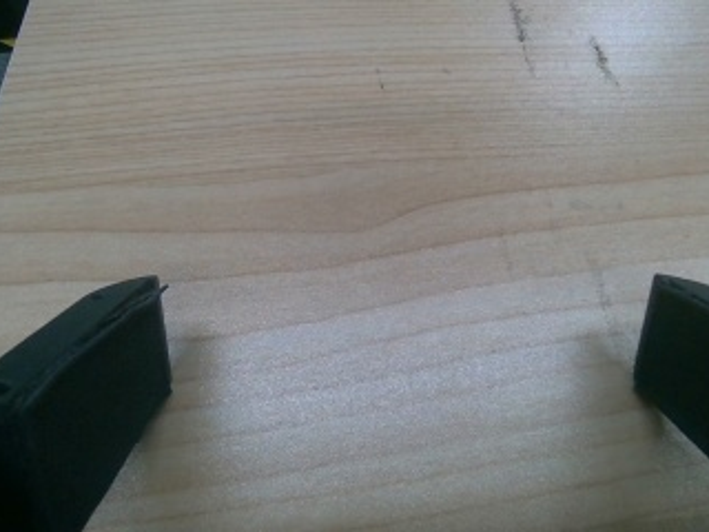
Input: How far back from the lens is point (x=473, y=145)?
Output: around 12.9 centimetres
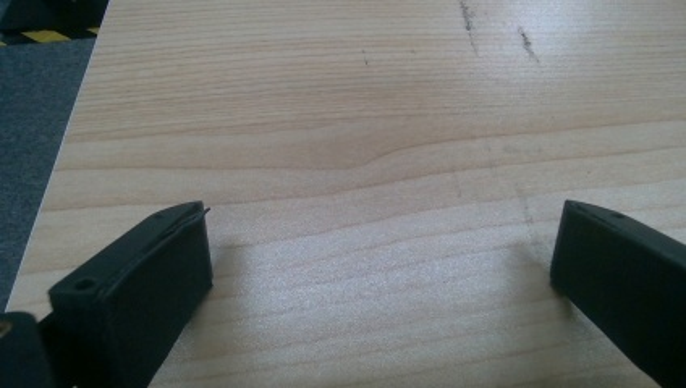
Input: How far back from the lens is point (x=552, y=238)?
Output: around 10.8 centimetres
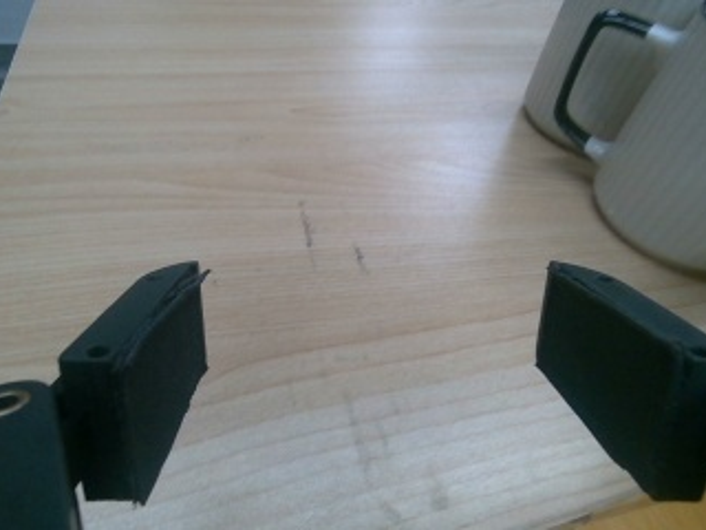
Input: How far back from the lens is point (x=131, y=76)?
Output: around 28.3 centimetres
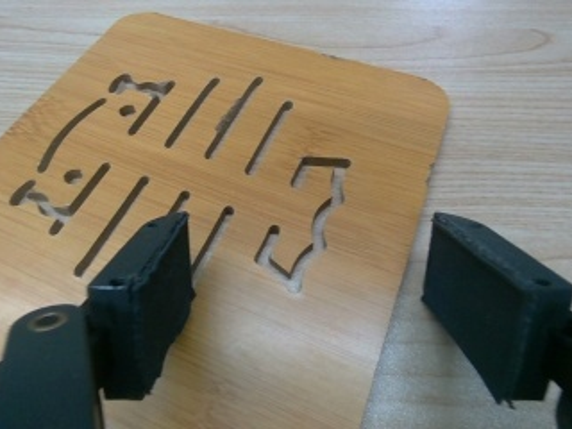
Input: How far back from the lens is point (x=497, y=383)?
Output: around 6.9 centimetres
